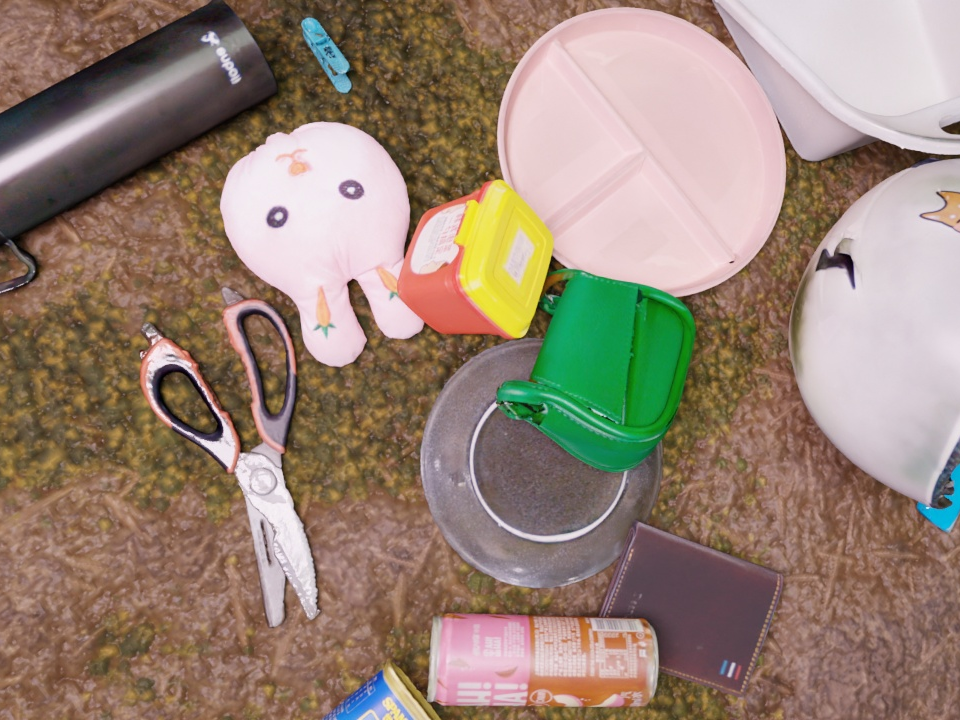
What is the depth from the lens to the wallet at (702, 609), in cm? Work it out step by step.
Opposite edges: (611, 582), (765, 638)
Real span across the view ≈ 11.8 cm
Apparent span = √((765 - 611)² + (638 - 582)²) = 164 px
Focal length ≈ 920 px
Depth = focal length × real span / apparent span = 920 × 11.8 / 164 = 66.2 cm
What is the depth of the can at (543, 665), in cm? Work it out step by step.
Opposite edges: (430, 658), (659, 664)
Real span across the view ≈ 15.1 cm
Apparent span = √((659 - 430)² + (664 - 658)²) = 229 px
Depth = focal length × real span / apparent span = 920 × 15.1 / 229 = 60.7 cm
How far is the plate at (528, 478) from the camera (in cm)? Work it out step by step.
Opposite edges: (438, 394), (620, 554)
Real span across the view ≈ 17.1 cm
Apparent span = √((620 - 438)² + (554 - 394)²) = 242 px
Depth = focal length × real span / apparent span = 920 × 17.1 / 242 = 65.0 cm
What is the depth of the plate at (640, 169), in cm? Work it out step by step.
Opposite edges: (498, 151), (784, 151)
Real span across the view ≈ 21.9 cm
Apparent span = 784 - 498 = 286 px
Depth = focal length × real span / apparent span = 920 × 21.9 / 286 = 70.4 cm
